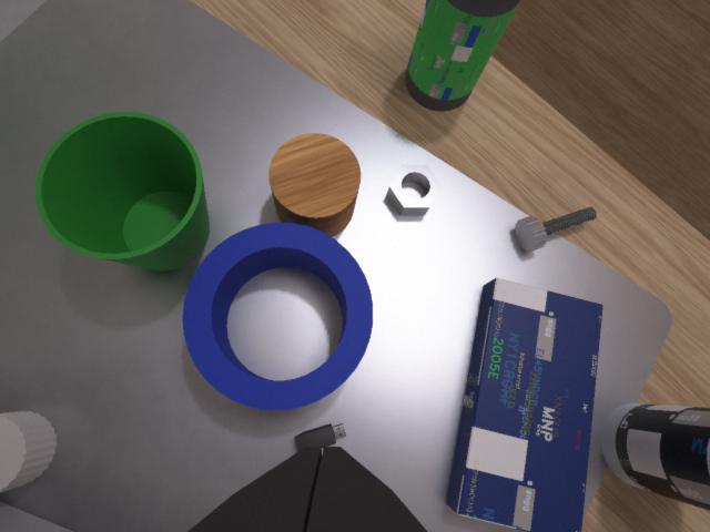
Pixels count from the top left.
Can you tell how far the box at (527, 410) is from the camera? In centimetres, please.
27.8cm

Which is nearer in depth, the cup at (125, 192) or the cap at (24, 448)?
The cap

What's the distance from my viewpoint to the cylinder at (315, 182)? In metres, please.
0.282m

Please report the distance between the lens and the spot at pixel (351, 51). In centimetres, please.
36.4cm

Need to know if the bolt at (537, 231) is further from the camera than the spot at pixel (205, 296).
Yes

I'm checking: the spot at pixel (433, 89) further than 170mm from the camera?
Yes

